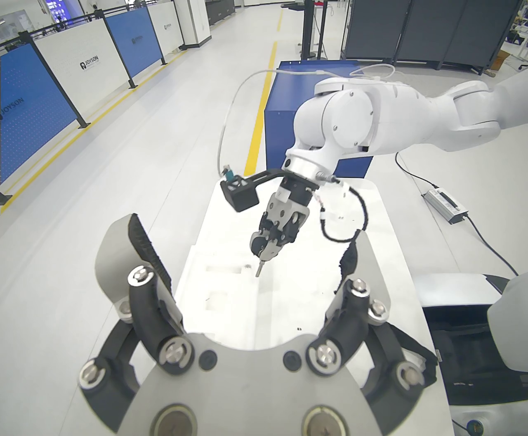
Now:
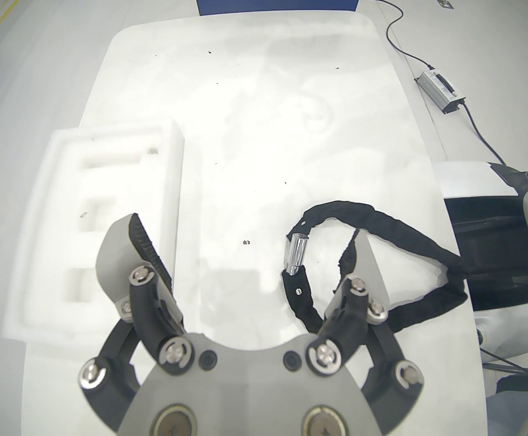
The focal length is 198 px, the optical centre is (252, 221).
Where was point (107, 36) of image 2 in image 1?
[185, 148]
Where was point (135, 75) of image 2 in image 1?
[231, 212]
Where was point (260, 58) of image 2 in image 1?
hidden
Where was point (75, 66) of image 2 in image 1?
[159, 166]
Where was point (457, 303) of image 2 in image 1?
[431, 383]
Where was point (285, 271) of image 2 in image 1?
hidden
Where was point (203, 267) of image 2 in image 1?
[273, 342]
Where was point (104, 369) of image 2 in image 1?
on the gripper
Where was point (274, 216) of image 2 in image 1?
[316, 314]
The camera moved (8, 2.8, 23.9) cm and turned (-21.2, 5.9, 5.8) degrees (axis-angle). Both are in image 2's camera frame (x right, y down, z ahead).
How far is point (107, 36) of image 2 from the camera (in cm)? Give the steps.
Match in image 1: (185, 148)
Lens distortion: too large to triangulate
Depth by eye ≈ 133.4 cm
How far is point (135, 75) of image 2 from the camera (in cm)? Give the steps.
Match in image 1: (231, 212)
Lens distortion: too large to triangulate
Depth by eye ≈ 37.2 cm
